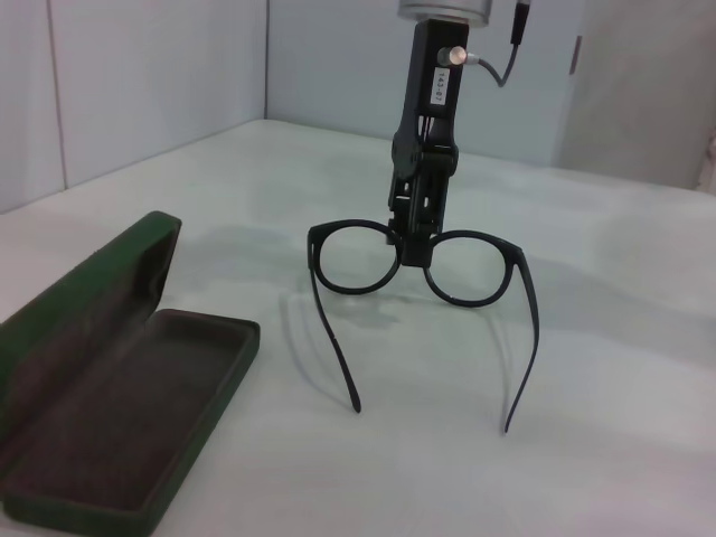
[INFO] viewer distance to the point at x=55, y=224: 21.5 inches.
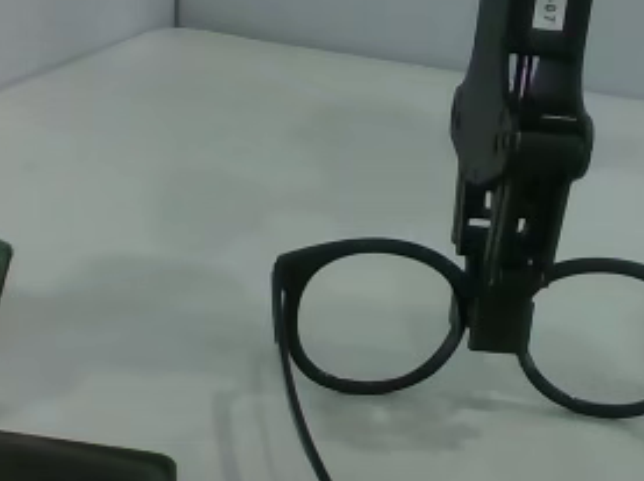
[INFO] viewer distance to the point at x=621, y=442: 18.1 inches.
